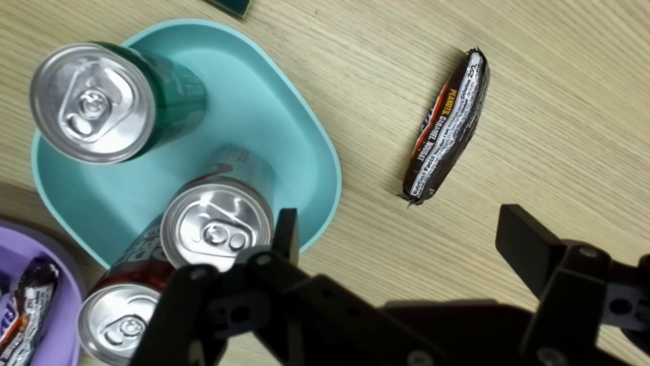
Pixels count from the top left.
Which is the more faraway one, the silver can at [218, 224] or the candy bar at [451, 129]?
(A) the candy bar
(B) the silver can
Answer: A
the spot at pixel [370, 22] further than 16 centimeters from cam
(A) No
(B) Yes
Answer: B
How far does the silver can at [218, 224] sit from the turquoise tray at [299, 153]?
(A) 86 centimeters
(B) 23 centimeters
(C) 12 centimeters
(D) 44 centimeters
Answer: C
Which is at less depth: the spot at pixel [148, 255] or the turquoise tray at [299, 153]?
(A) the turquoise tray at [299, 153]
(B) the spot at pixel [148, 255]
Answer: B
What depth does the camera see the spot at pixel [45, 168] at?
(A) 26 centimeters
(B) 15 centimeters
Answer: A
Using depth, how far is the candy bar at [451, 129] from the spot at pixel [225, 152]?
(A) 17 centimeters
(B) 25 centimeters
Answer: A
How far apart, point to point, are the spot at pixel [219, 211] and the spot at pixel [306, 44]?
(A) 15 centimeters
(B) 9 centimeters
(C) 25 centimeters
(D) 42 centimeters
Answer: A
how far away is the spot at pixel [225, 152] from the camera in this shot
(A) 12 centimeters
(B) 40 centimeters
(C) 27 centimeters
(D) 18 centimeters
Answer: C
